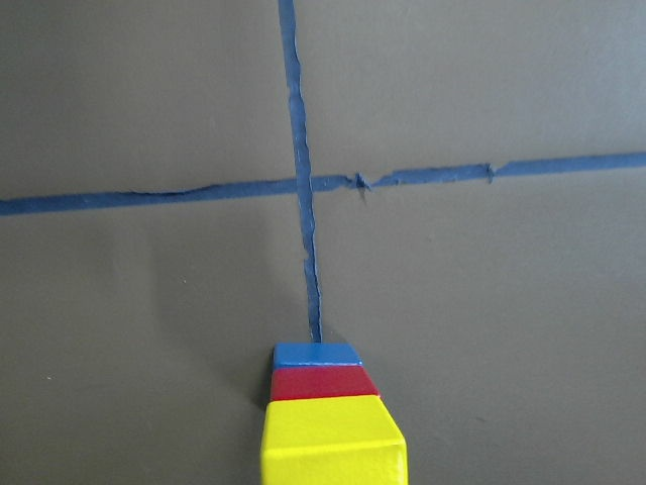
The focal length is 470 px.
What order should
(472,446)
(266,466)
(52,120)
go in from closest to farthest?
(266,466), (52,120), (472,446)

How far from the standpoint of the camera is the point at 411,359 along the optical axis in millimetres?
311

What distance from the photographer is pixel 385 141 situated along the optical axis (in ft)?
1.012

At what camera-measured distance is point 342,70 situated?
305mm

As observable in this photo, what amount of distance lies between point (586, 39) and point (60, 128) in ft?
1.155

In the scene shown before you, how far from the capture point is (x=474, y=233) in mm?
315

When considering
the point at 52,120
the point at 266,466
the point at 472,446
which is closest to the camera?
the point at 266,466

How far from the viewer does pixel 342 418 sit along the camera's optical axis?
199 millimetres

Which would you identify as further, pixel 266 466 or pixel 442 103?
pixel 442 103

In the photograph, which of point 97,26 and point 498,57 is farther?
point 498,57

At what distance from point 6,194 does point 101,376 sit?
0.125m

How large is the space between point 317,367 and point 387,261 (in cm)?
9.0

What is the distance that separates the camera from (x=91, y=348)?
289 millimetres

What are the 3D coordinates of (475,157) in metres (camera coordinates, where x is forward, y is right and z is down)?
(0.315, 0.102, -0.059)

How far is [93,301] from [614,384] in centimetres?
35.2

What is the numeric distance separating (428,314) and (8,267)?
0.264m

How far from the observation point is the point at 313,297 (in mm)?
304

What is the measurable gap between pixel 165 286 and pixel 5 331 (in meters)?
0.098

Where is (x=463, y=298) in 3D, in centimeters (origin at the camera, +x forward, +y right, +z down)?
(31.4, 9.4, 3.6)

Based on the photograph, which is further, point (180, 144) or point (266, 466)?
point (180, 144)

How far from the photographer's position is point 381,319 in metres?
0.308

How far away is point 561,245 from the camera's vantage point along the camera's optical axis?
12.66 inches

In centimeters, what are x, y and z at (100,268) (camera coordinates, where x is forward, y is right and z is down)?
(29.0, -13.8, 1.4)
